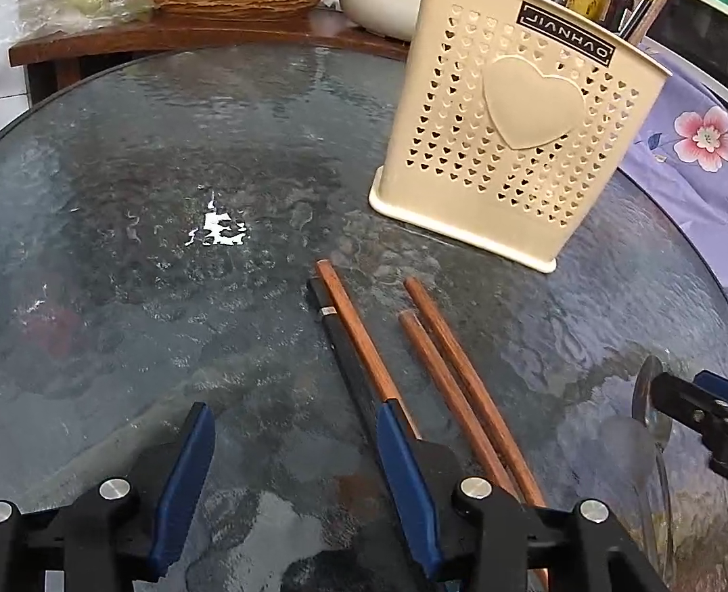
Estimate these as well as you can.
Along the camera's viewing axis, how much farther is the point at column 339, row 450 than the point at column 362, row 591? No need to be exact. Spell it out.
Three centimetres
Along the camera's viewing axis, how much farther is the point at column 570, row 55 than the point at column 538, row 591? No need to be exact. Spell it out.
Four centimetres
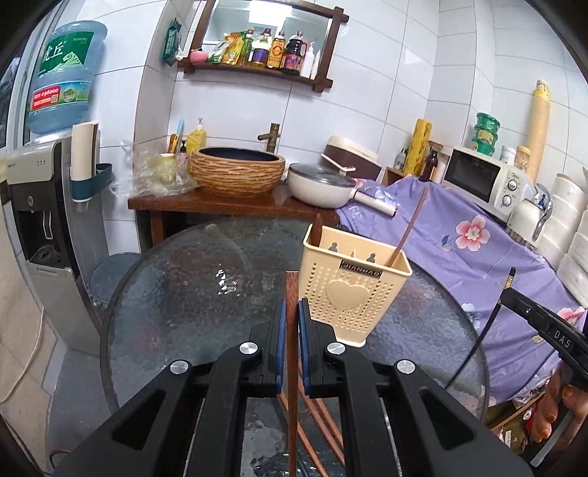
Along the camera's viewing axis, how much farther is the point at column 243, row 143 than the point at column 268, row 265? No need to be exact. Spell it out.
Fifty-seven centimetres
Along the camera's viewing axis, how much farther is the point at column 442, row 133 than the point at column 281, row 316? No need to be exact. Spell it out.
Ninety-one centimetres
